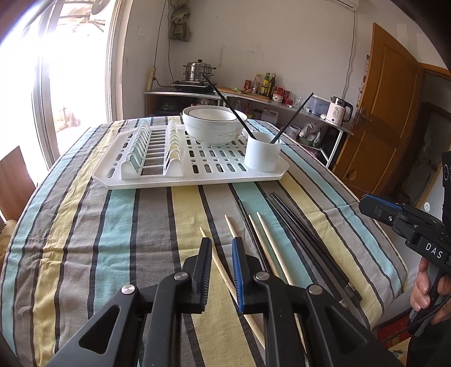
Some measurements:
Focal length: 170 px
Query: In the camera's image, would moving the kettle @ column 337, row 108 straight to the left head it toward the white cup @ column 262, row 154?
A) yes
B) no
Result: A) yes
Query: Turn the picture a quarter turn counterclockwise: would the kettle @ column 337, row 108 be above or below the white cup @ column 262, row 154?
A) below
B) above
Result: B) above
